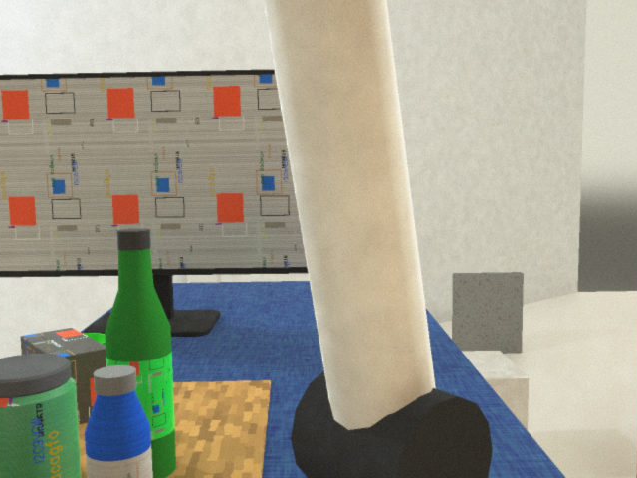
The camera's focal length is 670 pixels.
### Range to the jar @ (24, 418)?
The jar @ (24, 418) is at a depth of 51.8cm.

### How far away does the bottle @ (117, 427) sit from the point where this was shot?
From the lens, the bottle @ (117, 427) is about 46.9cm away.

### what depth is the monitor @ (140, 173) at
The distance between the lens and the monitor @ (140, 173) is 118.5cm.

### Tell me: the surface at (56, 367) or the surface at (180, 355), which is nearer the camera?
In the comparison between the surface at (56, 367) and the surface at (180, 355), the closer to the camera is the surface at (56, 367).

